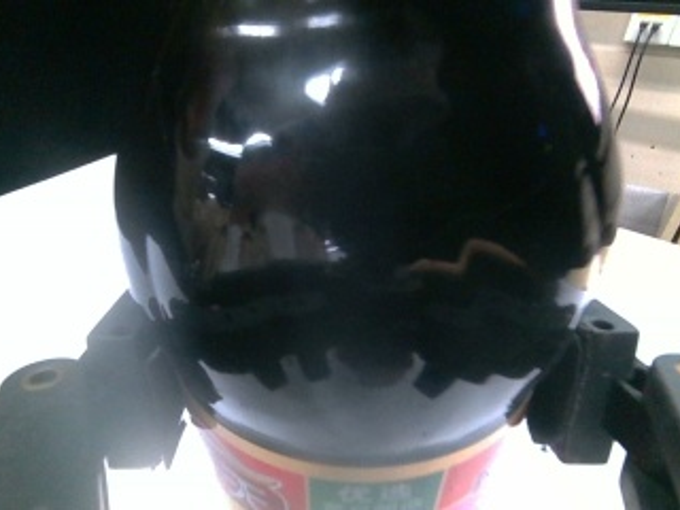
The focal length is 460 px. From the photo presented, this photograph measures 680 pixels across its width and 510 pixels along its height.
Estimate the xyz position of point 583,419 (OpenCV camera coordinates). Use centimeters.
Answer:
(4.1, 2.8, 8.3)

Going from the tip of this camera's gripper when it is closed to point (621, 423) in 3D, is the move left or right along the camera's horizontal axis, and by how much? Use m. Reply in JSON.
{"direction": "right", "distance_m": 0.047}

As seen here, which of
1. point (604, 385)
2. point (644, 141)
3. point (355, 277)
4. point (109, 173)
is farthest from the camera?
point (644, 141)

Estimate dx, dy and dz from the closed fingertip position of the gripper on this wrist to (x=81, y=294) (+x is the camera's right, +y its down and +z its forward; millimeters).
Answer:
(-159, 16, 160)

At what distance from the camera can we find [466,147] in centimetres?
5.2

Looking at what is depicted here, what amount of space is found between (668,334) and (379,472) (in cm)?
24.0

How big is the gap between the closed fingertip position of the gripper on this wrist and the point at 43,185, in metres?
0.395

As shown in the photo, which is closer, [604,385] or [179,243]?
[179,243]

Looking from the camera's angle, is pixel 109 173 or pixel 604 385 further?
pixel 109 173

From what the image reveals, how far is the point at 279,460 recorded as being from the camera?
0.075 m

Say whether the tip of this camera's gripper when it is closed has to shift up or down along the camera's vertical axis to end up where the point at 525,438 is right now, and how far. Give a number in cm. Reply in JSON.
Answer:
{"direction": "down", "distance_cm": 6.9}

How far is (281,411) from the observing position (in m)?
0.067

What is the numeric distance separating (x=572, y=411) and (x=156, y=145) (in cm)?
8.0

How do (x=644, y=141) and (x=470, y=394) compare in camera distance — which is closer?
(x=470, y=394)

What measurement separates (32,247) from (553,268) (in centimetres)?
35.7

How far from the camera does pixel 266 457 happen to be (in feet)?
0.246

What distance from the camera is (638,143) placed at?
1.236 metres

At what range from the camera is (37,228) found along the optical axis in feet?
1.102

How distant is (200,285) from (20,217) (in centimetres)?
37.6

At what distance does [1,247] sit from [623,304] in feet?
1.339

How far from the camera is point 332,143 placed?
2.02 inches

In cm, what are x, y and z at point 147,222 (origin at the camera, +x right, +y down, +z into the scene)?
(-2.6, -0.4, 6.1)

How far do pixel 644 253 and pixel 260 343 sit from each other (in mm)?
364

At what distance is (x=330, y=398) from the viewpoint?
64 millimetres

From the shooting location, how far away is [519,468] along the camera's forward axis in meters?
0.190

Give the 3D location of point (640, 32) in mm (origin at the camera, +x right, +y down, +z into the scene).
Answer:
(653, -485, 1067)

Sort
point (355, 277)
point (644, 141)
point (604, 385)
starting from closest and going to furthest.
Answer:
point (355, 277) → point (604, 385) → point (644, 141)
